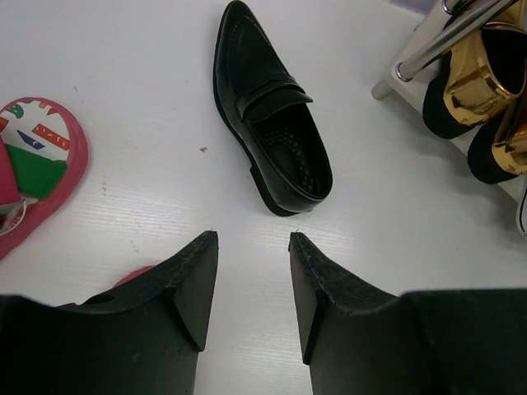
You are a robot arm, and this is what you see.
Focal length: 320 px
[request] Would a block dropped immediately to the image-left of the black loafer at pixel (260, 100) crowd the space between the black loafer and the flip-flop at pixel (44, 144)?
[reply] Yes
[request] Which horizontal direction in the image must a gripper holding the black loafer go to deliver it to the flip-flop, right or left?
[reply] Left
